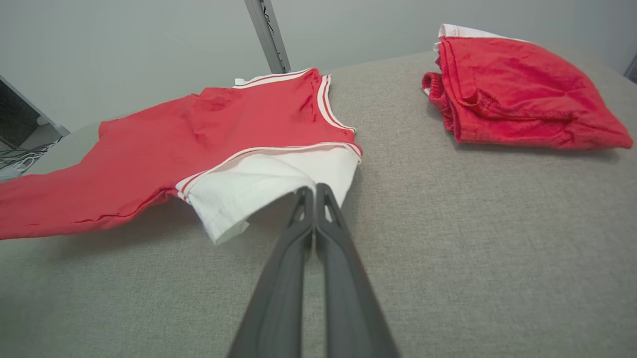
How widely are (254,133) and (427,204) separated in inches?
8.63

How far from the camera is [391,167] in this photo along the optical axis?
24.7 centimetres

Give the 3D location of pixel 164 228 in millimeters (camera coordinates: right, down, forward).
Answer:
(-167, 59, 265)

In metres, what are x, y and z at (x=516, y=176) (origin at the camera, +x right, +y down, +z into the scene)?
(0.178, 0.001, 0.215)

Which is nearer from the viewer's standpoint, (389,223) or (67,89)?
(389,223)

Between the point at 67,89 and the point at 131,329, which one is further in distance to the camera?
the point at 67,89

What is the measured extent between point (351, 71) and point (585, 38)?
69.2 centimetres

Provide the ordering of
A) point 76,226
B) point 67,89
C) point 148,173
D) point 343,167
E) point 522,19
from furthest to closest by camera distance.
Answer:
point 67,89 → point 522,19 → point 148,173 → point 76,226 → point 343,167

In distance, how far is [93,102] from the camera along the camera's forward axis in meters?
0.897

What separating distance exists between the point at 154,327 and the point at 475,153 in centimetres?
33.4

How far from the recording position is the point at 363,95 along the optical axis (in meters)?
0.345

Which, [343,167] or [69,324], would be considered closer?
[343,167]

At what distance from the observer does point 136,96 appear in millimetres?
865

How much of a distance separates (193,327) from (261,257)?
76mm

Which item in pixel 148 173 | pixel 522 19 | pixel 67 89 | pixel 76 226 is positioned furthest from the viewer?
pixel 67 89

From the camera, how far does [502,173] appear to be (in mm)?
220

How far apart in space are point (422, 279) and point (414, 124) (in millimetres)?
172

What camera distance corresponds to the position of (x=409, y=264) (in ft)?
0.623

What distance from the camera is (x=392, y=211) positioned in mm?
219

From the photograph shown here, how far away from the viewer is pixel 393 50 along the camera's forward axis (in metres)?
0.682

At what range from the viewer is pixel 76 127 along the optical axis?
0.996m

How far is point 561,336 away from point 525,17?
76.0 centimetres

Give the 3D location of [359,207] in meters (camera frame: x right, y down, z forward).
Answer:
(0.039, 0.030, 0.228)
